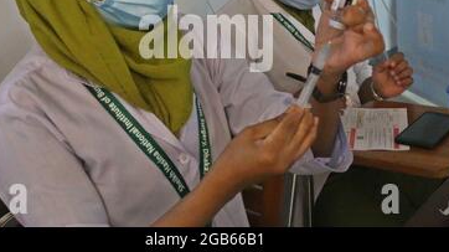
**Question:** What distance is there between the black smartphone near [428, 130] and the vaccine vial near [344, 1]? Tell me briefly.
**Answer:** About 0.48 metres, straight-line.

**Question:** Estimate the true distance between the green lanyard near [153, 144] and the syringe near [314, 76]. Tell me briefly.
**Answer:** roughly 0.24 metres

